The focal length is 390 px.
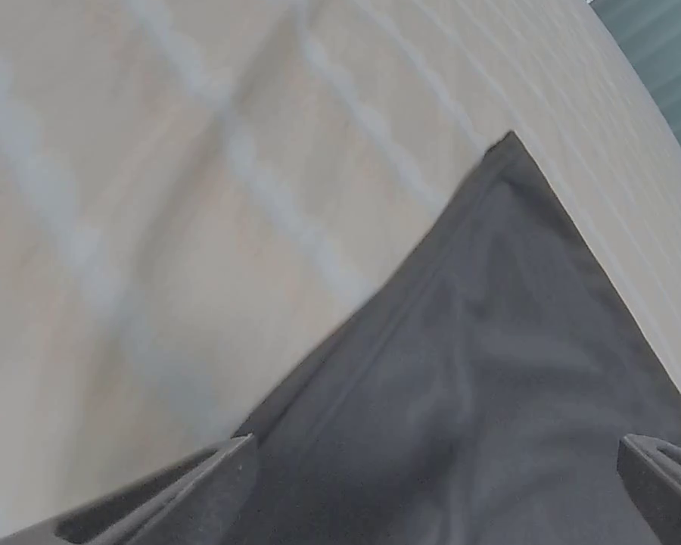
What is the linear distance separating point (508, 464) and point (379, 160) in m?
0.167

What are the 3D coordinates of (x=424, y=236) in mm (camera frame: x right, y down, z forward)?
(42, -18, 195)

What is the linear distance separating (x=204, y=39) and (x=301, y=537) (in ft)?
0.682

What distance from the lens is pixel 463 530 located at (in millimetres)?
147

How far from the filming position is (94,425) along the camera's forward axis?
0.109 metres

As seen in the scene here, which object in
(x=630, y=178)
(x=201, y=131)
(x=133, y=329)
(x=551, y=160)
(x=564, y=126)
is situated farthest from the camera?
(x=630, y=178)

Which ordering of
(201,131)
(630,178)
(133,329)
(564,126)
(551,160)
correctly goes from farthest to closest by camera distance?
(630,178) → (564,126) → (551,160) → (201,131) → (133,329)

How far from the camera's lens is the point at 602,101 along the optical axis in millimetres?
482

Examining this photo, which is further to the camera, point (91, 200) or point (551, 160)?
point (551, 160)

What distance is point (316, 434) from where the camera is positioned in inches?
5.42

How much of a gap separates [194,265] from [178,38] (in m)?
0.107

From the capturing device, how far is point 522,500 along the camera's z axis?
0.165 metres

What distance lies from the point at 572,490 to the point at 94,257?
0.252 meters

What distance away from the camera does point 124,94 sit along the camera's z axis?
0.142m

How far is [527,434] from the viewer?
0.179 metres

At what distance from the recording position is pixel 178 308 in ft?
0.437

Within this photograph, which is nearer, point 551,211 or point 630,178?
point 551,211

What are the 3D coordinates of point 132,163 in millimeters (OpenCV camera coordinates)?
(-77, -38, 137)

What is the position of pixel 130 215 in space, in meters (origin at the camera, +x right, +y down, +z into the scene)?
(-0.073, -0.019, 0.132)

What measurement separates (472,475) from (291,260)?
0.122m

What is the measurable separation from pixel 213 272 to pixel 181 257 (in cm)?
1.2

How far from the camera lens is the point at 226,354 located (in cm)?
13.7

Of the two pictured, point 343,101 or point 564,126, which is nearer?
point 343,101
